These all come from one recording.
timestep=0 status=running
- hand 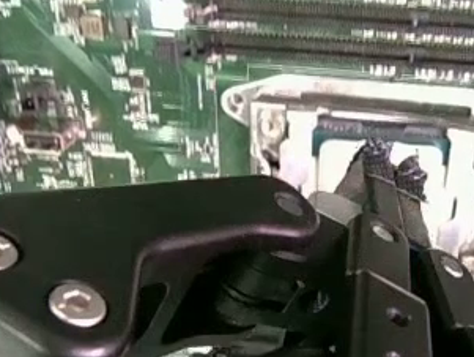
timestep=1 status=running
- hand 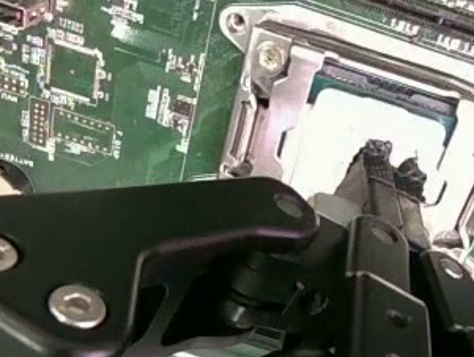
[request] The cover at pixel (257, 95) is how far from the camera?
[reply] 18.6 cm
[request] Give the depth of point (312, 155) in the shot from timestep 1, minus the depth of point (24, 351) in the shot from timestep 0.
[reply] 11.7 cm
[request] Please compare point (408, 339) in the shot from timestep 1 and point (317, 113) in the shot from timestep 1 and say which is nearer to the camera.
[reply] point (408, 339) in the shot from timestep 1
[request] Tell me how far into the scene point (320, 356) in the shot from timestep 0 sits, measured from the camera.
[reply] 8.6 cm
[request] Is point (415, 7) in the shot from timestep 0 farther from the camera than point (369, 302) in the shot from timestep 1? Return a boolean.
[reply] true
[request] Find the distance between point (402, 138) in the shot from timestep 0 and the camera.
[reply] 18.9 cm
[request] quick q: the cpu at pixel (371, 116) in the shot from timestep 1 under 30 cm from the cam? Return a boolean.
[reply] true
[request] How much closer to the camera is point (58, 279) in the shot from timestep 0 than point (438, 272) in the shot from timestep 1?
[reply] 3.8 cm
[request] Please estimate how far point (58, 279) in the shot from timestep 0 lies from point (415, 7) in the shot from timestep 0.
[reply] 13.6 cm
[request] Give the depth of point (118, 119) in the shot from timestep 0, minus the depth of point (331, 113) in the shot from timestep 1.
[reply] 3.8 cm
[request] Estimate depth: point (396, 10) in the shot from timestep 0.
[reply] 17.8 cm
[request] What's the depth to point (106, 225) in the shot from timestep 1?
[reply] 8.9 cm
